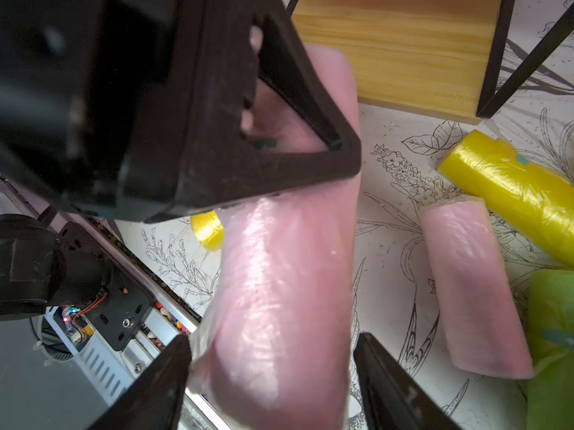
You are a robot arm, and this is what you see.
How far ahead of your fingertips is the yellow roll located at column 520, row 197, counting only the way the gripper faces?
5.4 inches.

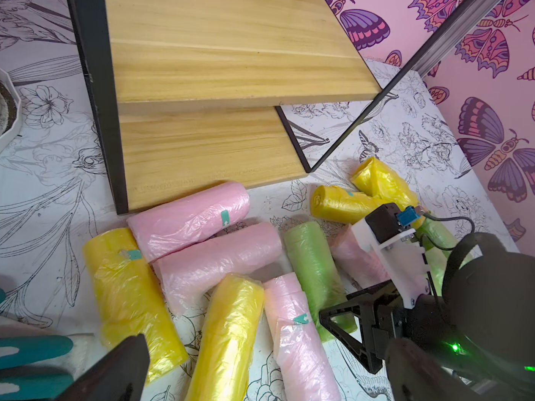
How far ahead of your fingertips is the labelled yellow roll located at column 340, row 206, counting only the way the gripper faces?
11.2 inches.

